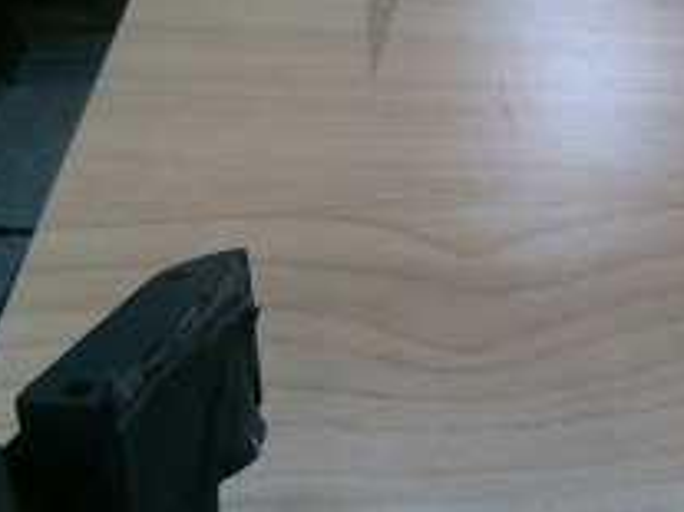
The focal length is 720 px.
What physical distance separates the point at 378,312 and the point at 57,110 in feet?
4.843

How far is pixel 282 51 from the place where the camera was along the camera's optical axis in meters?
0.205

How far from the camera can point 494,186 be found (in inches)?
6.47

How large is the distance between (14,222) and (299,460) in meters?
1.268

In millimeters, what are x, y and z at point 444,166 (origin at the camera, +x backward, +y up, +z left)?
(-170, 21, -25)

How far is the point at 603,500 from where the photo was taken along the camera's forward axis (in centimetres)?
11.3

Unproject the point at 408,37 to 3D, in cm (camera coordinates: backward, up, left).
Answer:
(-20.8, 6.3, -2.0)

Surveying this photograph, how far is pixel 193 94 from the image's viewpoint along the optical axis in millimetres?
194

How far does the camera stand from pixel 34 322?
0.146m

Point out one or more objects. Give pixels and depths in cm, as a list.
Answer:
- table (563, 216): 15.7 cm

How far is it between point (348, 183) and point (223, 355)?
0.281ft

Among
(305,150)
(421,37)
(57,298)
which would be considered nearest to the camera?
(57,298)

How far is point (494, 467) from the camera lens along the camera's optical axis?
118 mm

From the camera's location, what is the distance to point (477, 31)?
209mm

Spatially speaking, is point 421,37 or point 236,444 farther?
point 421,37

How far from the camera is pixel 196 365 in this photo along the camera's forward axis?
0.270 ft

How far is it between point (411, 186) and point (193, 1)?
0.102 m

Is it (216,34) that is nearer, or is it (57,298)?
(57,298)
